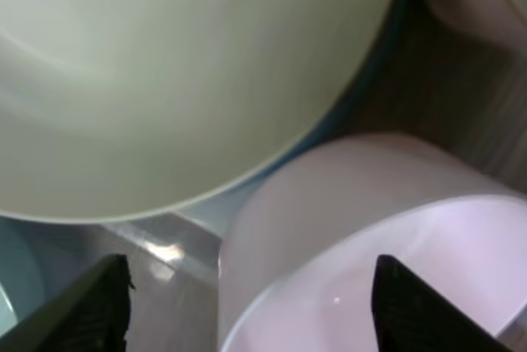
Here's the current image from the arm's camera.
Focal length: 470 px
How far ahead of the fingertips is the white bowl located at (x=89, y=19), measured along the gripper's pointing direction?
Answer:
11.8 centimeters from the fingertips.
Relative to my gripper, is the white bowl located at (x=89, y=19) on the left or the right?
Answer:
Left, I think.
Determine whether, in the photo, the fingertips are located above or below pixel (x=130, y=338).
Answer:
The fingertips appear above pixel (x=130, y=338) in the photo.
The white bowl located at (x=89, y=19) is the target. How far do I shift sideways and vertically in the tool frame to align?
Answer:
You'd move 6.7 centimeters left and 2.2 centimeters up.
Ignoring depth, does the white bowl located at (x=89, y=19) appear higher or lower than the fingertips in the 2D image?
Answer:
The white bowl located at (x=89, y=19) is higher in the 2D image.
